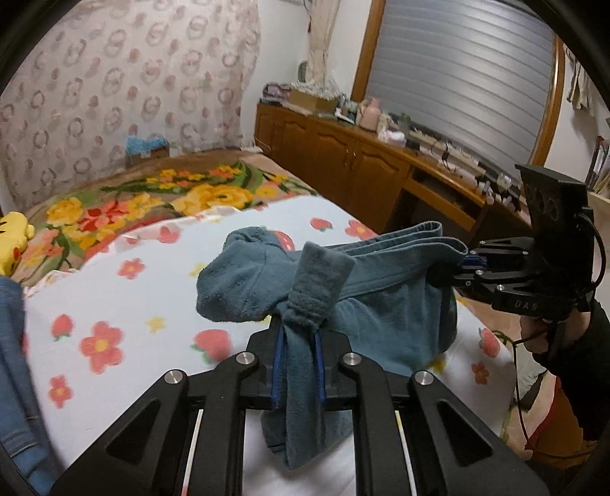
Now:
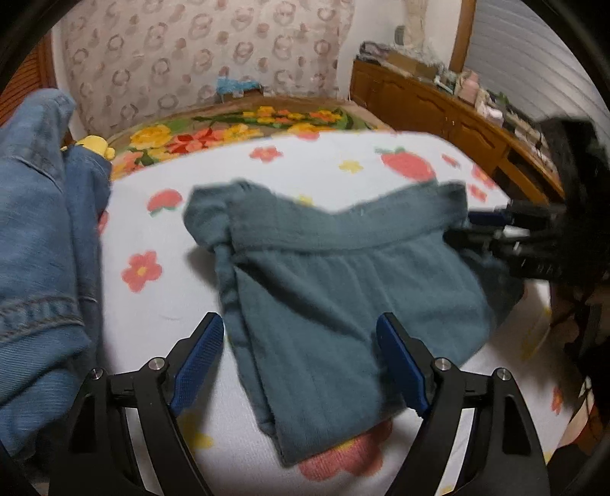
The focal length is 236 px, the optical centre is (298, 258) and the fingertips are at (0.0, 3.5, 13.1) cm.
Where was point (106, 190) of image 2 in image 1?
[21, 313]
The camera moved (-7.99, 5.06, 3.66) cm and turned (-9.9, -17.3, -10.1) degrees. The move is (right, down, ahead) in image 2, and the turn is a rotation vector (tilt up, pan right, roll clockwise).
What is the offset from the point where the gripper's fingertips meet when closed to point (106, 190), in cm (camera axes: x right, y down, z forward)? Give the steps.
In image 1: (21, 313)
Lens distortion: too large to triangulate
Depth by eye ~ 17.6 cm
Right of the camera ~ -19.7 cm
Down from the camera ~ -7.0 cm
Offset = (right, down, depth) - fingertips = (-19.7, -7.0, 17.6) - (0.0, 3.5, 13.1) = (-19.7, -10.5, 4.5) cm
Between the fingers? no
